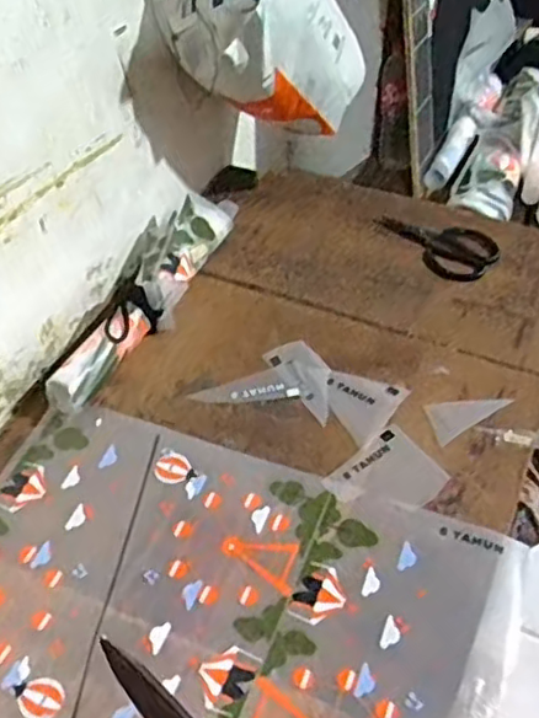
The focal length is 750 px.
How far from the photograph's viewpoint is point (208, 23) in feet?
3.033

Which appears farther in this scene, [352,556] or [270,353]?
[270,353]

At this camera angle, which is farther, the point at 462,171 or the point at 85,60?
the point at 462,171

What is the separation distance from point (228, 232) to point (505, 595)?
0.644 metres

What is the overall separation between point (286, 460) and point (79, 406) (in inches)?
10.48

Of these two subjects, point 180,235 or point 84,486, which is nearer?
point 84,486

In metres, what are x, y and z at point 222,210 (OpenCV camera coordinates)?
(-0.072, -0.224, 1.141)

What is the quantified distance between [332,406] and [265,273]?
10.44 inches

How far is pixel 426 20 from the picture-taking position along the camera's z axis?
50.24 inches

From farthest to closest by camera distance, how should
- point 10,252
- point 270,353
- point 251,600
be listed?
point 270,353 > point 10,252 > point 251,600

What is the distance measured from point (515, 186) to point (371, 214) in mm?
275

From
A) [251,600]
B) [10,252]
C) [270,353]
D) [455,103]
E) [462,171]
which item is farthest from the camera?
[455,103]

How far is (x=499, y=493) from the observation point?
841mm

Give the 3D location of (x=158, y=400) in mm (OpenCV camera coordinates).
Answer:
(-142, 53, 957)

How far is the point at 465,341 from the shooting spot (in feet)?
3.268

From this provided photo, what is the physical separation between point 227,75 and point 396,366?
438 millimetres

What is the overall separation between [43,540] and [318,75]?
0.718m

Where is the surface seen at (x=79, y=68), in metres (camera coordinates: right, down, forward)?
(-0.222, -0.340, 0.884)

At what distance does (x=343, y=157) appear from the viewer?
1.585 meters

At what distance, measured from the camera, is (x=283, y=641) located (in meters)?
0.746

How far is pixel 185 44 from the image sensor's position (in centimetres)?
95.1

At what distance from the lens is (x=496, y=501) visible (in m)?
0.838

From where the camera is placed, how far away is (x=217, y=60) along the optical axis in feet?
3.156
